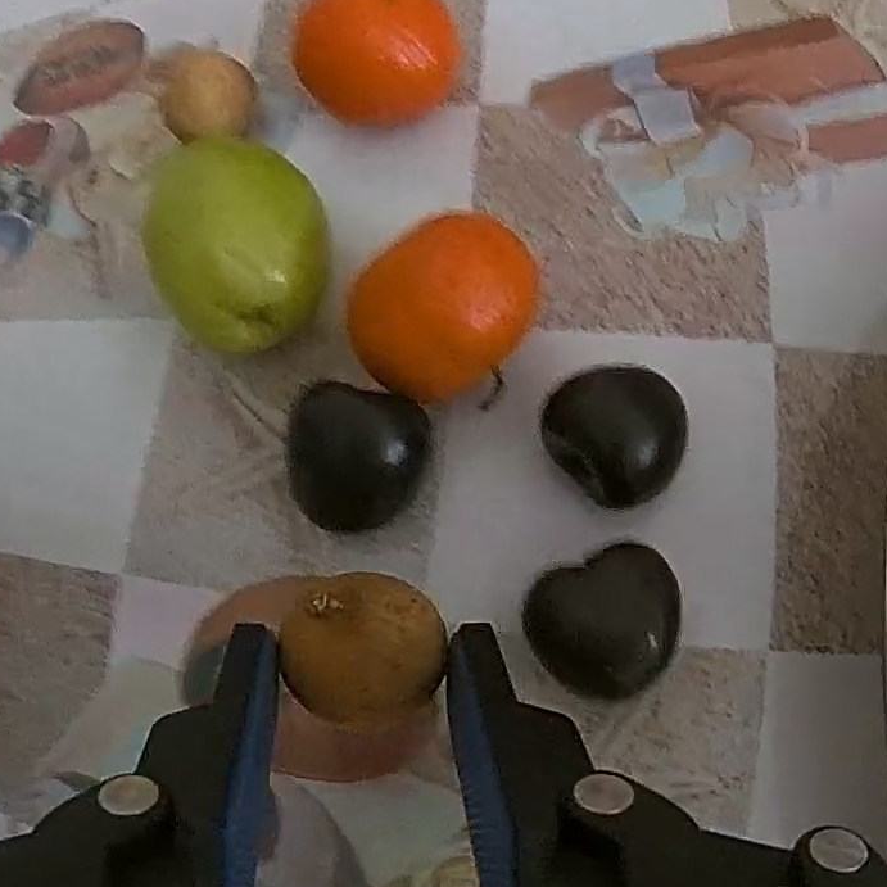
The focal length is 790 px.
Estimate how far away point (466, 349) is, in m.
0.134
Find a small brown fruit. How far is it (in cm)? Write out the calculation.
Location: (360, 650)
Edge pixels: (306, 707), (421, 593)
Apparent span = sqrt((421 - 306)^2 + (707 - 593)^2) = 162 px
True span ≈ 2.5 cm
Depth = focal length * true span / apparent span = 790 * 2.5 / 162 = 12.2 cm
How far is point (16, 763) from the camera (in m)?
0.158
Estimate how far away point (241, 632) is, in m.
0.115
